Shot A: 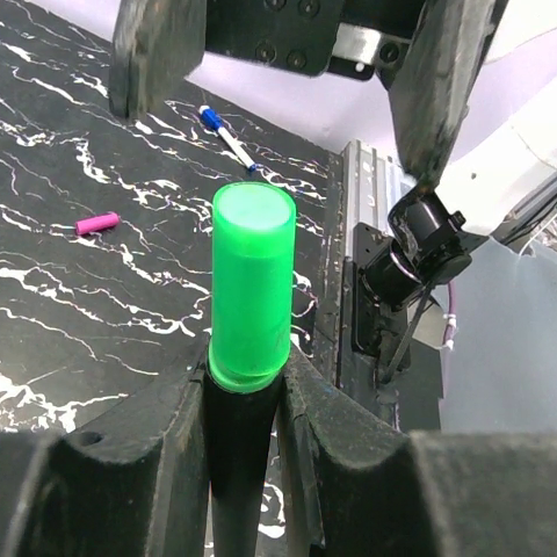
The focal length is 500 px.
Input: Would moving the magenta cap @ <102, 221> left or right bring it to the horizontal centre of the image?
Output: right
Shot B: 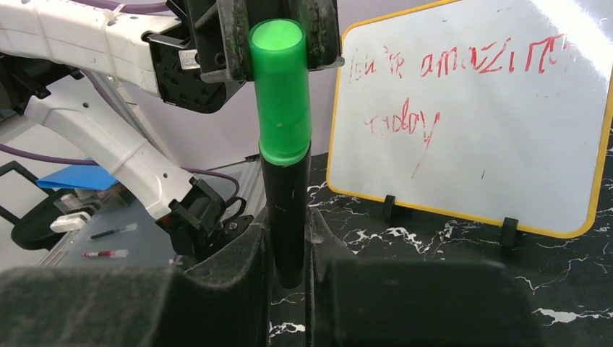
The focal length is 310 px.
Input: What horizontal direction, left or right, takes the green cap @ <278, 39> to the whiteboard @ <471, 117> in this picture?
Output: right
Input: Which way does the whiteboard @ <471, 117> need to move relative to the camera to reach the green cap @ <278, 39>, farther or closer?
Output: closer
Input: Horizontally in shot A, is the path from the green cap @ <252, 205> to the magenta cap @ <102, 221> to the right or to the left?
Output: left
